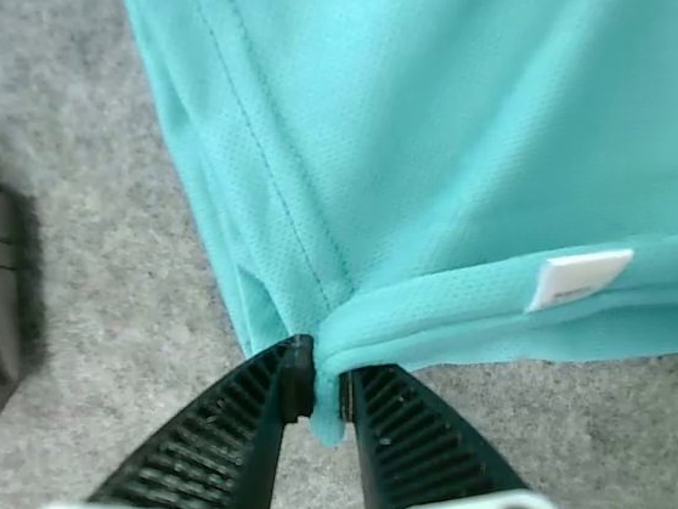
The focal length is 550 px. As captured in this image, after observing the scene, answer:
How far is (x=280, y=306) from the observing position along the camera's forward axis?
0.125m

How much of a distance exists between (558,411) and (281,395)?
3.05 inches

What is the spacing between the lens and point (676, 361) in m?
0.138

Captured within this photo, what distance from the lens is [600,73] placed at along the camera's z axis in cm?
11.5

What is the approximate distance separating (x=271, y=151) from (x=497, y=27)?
0.177 feet

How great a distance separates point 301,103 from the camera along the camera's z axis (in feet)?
0.395

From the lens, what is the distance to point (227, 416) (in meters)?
0.098

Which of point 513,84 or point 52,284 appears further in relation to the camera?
point 52,284

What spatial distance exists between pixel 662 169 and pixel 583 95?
25mm

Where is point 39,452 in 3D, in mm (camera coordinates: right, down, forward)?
(-87, 57, 161)

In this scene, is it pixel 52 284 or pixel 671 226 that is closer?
pixel 671 226

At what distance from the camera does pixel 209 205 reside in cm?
12.7

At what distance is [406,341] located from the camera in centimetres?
12.0

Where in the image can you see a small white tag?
(581, 272)

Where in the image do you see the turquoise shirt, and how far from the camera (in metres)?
[451, 152], 0.123 metres

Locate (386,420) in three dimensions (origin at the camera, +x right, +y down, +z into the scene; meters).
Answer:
(0.008, 0.029, 0.096)

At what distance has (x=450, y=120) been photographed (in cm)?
12.1

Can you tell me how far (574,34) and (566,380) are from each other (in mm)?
83

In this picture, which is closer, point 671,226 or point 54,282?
point 671,226
